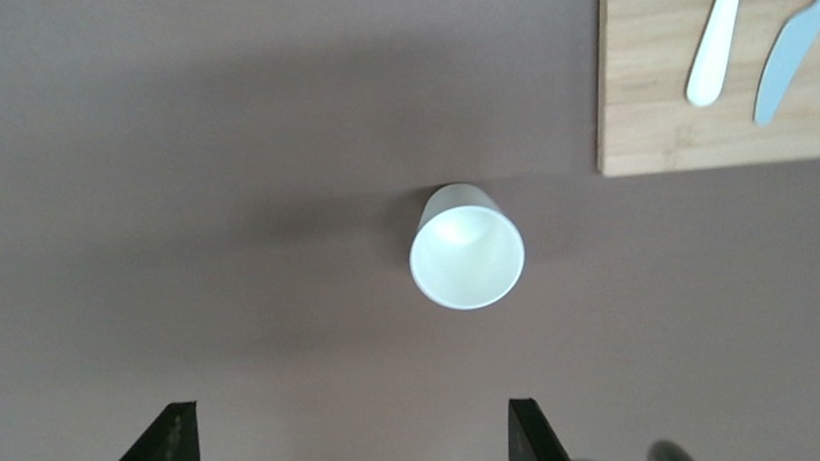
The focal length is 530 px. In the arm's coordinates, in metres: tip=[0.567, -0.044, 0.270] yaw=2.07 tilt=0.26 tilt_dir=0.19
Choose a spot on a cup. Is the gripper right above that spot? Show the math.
Cup: at (468, 248)
Spot straight below the gripper: (398, 168)
Gap right in the picture ≈ 0.056 m
Gap up in the picture ≈ -0.062 m
Picture right, in the arm's axes = (cos(yaw), sin(yaw)) = (cos(2.07), sin(2.07)) = (-0.479, 0.878)
Picture up, in the arm's axes = (-sin(yaw), cos(yaw)) = (-0.878, -0.479)
Move = gap right · picture right + gap up · picture up = 0.056 · (-0.479, 0.878) + (-0.062) · (-0.878, -0.479) = (0.028, 0.079) m
New position = tip + move = (0.567, -0.044) + (0.028, 0.079) = (0.595, 0.035) m
Length of the move = √(0.028² + 0.079²) = 0.084 m
Lined up (within 0.02 m)? 0.084 ≥ 0.02, so no
